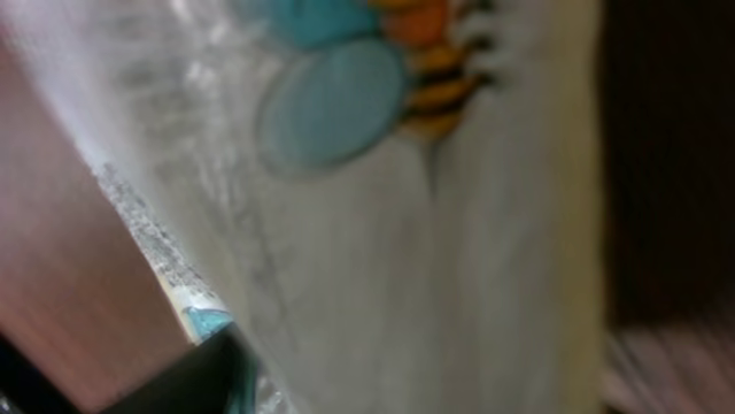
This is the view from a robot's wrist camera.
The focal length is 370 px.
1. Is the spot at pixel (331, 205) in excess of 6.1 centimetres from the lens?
Yes.
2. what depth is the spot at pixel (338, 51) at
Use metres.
0.077 metres or so.
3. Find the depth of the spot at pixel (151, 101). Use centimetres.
About 10.6 centimetres from the camera.
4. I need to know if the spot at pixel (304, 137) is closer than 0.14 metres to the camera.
Yes.
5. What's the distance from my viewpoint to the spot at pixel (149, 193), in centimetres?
I'd say 12.1 centimetres.
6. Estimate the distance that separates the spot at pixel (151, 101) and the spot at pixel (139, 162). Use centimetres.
approx 2.2 centimetres
